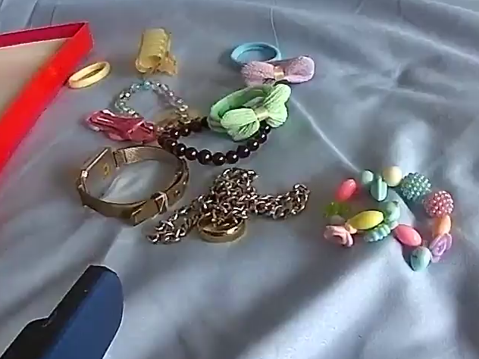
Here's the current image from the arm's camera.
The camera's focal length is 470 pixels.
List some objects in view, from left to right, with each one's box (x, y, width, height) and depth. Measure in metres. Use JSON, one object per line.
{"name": "gold ring", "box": [67, 61, 44, 28], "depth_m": 0.384}
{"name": "brown bracelet", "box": [77, 145, 112, 80], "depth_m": 0.258}
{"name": "pink bow hair clip", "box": [86, 110, 69, 32], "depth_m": 0.296}
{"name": "silver metal chain", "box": [111, 79, 79, 40], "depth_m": 0.327}
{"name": "yellow hair claw clip", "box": [135, 28, 42, 47], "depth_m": 0.342}
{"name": "silver metal chain", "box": [148, 167, 162, 77], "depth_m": 0.229}
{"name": "black bead bracelet", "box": [157, 117, 114, 49], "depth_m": 0.268}
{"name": "gold ring", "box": [197, 220, 50, 24], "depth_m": 0.210}
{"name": "pink bow hair clip", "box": [241, 56, 74, 30], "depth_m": 0.304}
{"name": "colorful beaded bracelet", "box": [324, 166, 130, 105], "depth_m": 0.214}

